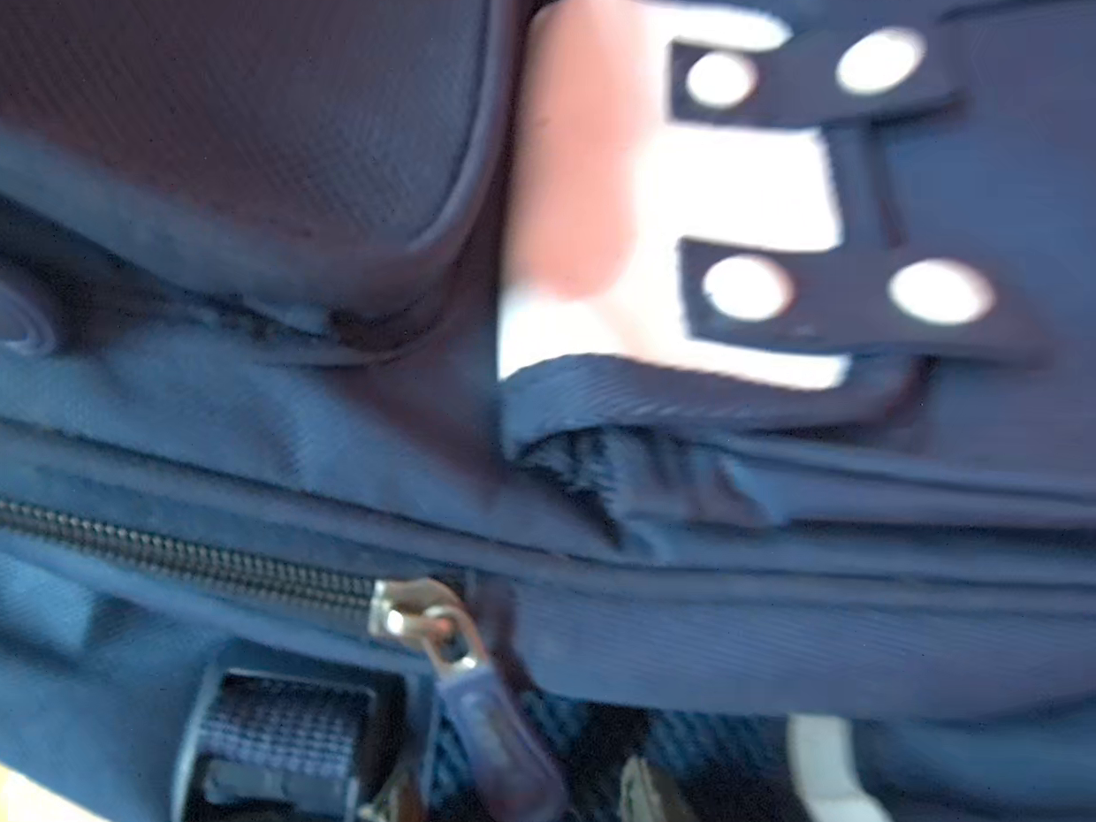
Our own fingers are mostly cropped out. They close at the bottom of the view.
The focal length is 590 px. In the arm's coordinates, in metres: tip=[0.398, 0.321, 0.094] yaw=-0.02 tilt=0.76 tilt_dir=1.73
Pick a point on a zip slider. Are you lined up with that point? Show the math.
Zip slider: pixel (418, 616)
Where the gripper would land, going straight down: (519, 793)
Offset right in the image ~ -0.014 m
Offset up in the image ~ 0.026 m
Image right, in the arm's axes = (cos(yaw), sin(yaw)) = (cos(-0.02), sin(-0.02)) = (1.000, -0.020)
Image up, in the arm's axes = (-sin(yaw), cos(yaw)) = (0.020, 1.000)
Move = offset right * image right + offset up * image up = -0.014 * (1.000, -0.020) + 0.026 * (0.020, 1.000) = (-0.013, 0.026) m
Target = tip + move = (0.398, 0.321) + (-0.013, 0.026) = (0.385, 0.347) m
Distance to move = sqrt((-0.013)**2 + 0.026**2) = 0.029 m
Lined up (within 0.02 m)? 0.029 >= 0.02, so no
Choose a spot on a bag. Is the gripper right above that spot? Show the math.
Bag: pixel (247, 414)
Where the gripper would land, going straight down: (519, 793)
Offset right in the image ~ -0.036 m
Offset up in the image ~ 0.052 m
Image right, in the arm's axes = (cos(yaw), sin(yaw)) = (cos(-0.02), sin(-0.02)) = (1.000, -0.020)
Image up, in the arm's axes = (-sin(yaw), cos(yaw)) = (0.020, 1.000)
Move = offset right * image right + offset up * image up = -0.036 * (1.000, -0.020) + 0.052 * (0.020, 1.000) = (-0.035, 0.053) m
Target = tip + move = (0.398, 0.321) + (-0.035, 0.053) = (0.363, 0.374) m
Distance to move = sqrt((-0.035)**2 + 0.053**2) = 0.064 m
Lined up (within 0.02 m)? 0.064 >= 0.02, so no
